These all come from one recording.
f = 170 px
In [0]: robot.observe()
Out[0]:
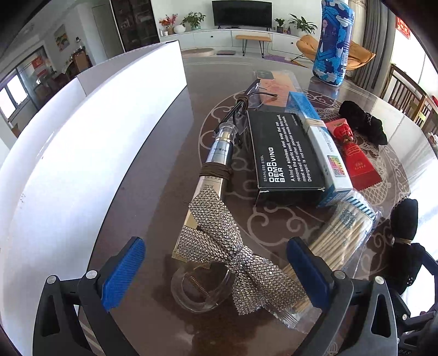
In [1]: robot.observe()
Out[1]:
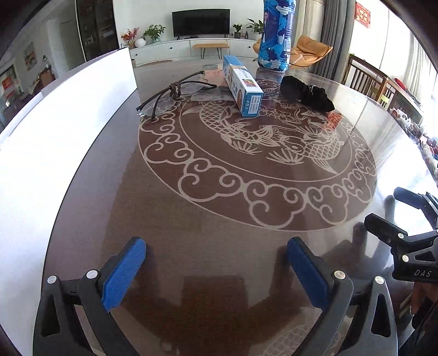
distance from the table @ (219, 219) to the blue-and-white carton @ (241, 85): 170 mm
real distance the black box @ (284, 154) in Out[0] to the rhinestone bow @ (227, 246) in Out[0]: 100 mm
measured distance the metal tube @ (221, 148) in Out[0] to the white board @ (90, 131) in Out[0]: 129 mm
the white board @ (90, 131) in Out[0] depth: 118 mm
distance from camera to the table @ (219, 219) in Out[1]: 130 mm
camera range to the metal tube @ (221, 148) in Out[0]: 159 mm
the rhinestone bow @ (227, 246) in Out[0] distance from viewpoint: 86 mm
